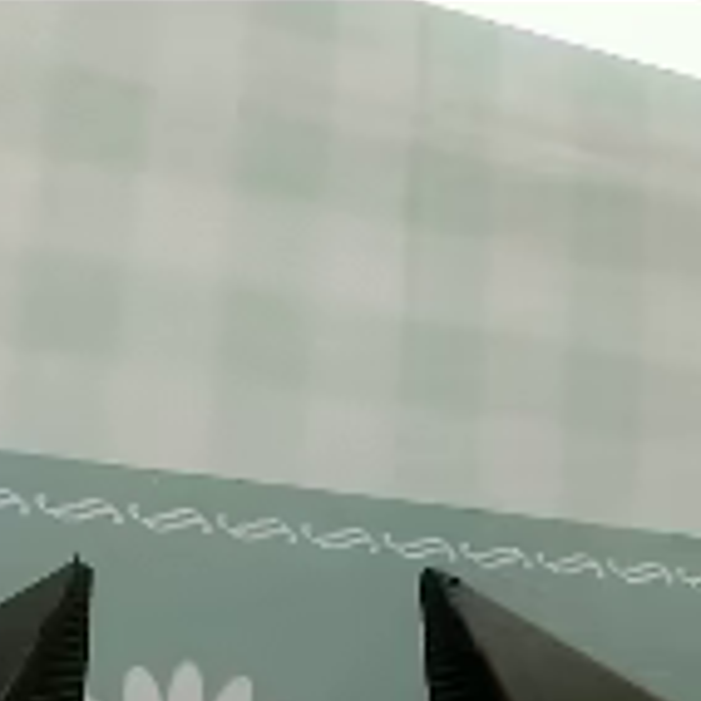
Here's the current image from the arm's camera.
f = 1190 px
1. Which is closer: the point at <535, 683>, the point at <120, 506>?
the point at <535, 683>
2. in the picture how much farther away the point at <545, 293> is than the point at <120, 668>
10.4 cm
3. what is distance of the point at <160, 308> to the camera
45.1 cm
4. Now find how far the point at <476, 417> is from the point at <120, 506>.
15.2 cm
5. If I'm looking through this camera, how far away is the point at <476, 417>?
49.0 cm
